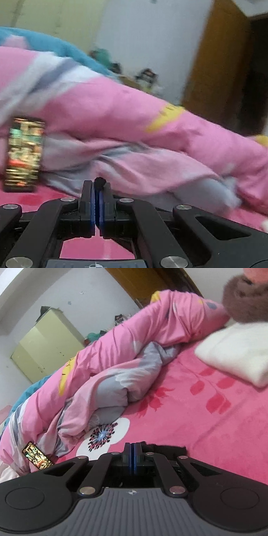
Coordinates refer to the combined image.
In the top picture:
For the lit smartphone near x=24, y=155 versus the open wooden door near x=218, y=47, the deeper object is the open wooden door.
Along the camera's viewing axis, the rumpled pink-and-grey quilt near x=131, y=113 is 59.9 centimetres out.
